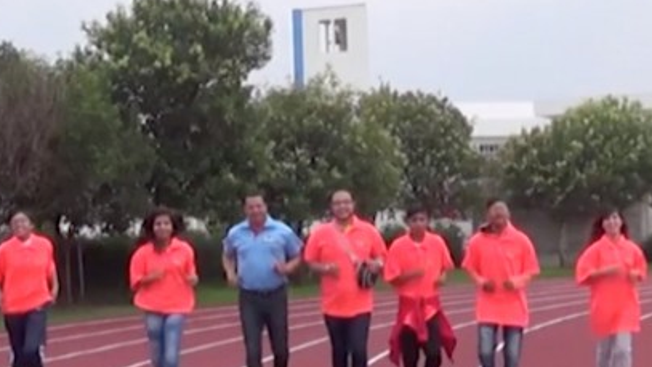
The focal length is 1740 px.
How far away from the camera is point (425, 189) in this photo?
54717 mm

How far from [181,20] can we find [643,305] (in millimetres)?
11536

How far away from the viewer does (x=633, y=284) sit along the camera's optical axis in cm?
1525

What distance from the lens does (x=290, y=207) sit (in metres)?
42.0

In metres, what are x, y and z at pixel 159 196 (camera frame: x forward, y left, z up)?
(37.86, 3.64, -0.28)

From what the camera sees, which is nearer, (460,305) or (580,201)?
(460,305)

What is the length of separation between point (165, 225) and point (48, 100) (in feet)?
57.2

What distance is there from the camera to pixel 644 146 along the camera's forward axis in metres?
53.3

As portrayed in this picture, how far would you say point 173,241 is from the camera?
15177 millimetres

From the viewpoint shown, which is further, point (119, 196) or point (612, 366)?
point (119, 196)

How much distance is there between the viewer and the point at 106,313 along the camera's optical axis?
3323 cm

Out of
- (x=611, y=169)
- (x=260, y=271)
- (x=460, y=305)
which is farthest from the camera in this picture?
(x=611, y=169)

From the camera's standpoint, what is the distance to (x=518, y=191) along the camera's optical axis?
179 ft

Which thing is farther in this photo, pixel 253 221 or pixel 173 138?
pixel 173 138

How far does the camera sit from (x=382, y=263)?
48.6 feet

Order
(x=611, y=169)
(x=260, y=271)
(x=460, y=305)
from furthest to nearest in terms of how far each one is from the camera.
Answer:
1. (x=611, y=169)
2. (x=460, y=305)
3. (x=260, y=271)

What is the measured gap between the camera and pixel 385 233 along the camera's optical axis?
4981 cm

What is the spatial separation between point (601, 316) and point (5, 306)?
520 centimetres

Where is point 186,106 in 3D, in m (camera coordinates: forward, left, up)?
(37.33, 3.00, 1.65)

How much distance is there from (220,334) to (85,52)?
1324 cm

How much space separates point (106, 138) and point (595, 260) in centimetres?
1925

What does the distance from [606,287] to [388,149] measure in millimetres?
31066

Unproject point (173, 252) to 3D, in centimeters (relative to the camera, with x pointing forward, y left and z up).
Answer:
(1500, 132, -60)
